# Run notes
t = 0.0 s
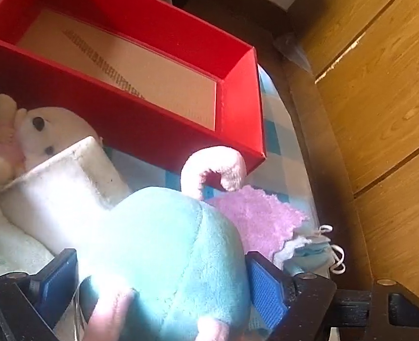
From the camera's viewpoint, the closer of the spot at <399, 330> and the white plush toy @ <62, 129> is the spot at <399, 330>.
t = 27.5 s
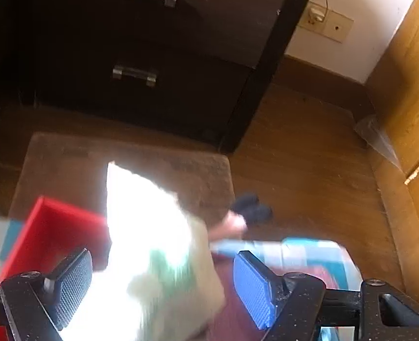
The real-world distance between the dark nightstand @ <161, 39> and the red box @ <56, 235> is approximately 460 mm.
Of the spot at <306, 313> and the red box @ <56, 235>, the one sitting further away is the red box @ <56, 235>.
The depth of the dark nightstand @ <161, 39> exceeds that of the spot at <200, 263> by 451 mm.
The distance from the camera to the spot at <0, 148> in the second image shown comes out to 675 mm.
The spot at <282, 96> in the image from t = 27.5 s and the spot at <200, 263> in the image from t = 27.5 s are 1013 mm apart.
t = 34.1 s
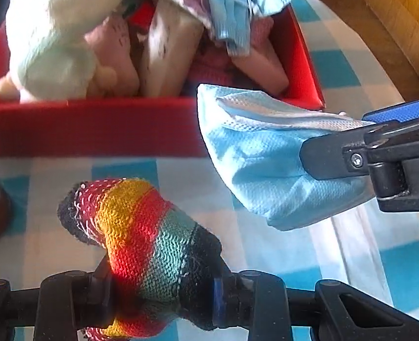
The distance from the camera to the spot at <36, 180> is 287 mm.
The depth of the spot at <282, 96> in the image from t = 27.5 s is 1140 mm.
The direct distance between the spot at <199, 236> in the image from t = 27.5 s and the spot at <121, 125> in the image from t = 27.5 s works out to 663 mm.
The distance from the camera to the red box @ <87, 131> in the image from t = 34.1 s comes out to 271 mm.
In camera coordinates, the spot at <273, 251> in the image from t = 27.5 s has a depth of 410 mm.
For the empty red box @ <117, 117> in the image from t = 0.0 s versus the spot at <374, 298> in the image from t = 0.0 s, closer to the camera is the spot at <374, 298> in the image from t = 0.0 s.
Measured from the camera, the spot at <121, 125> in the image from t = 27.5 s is 826 mm away.
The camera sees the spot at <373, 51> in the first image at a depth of 874 mm.
